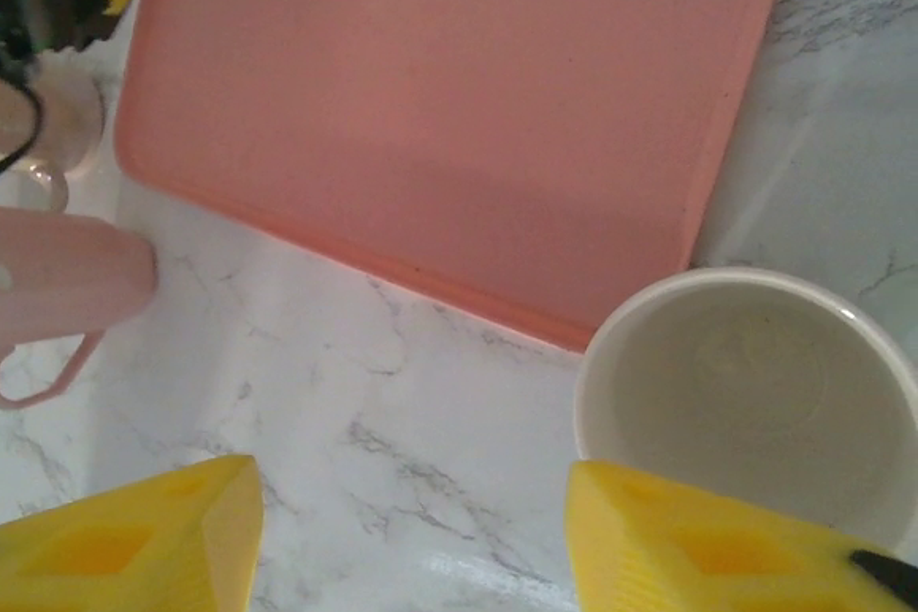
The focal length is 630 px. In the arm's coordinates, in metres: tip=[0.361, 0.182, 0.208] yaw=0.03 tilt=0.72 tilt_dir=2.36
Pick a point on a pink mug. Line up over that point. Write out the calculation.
Pink mug: pixel (10, 275)
Where the gripper would land: (593, 398)
Error right in the image: about -0.311 m
Error up in the image: about 0.039 m
Image right, in the arm's axes = (cos(yaw), sin(yaw)) = (cos(0.03), sin(0.03)) = (1.000, 0.030)
Image up, in the arm's axes = (-sin(yaw), cos(yaw)) = (-0.030, 1.000)
Move = error right * image right + error up * image up = -0.311 * (1.000, 0.030) + 0.039 * (-0.030, 1.000) = (-0.312, 0.030) m
Target = tip + move = (0.361, 0.182) + (-0.312, 0.030) = (0.049, 0.212) m
Length of the move = sqrt((-0.312)^2 + 0.030^2) = 0.313 m
Lined up already (within 0.02 m)? 0.313 >= 0.02, so no
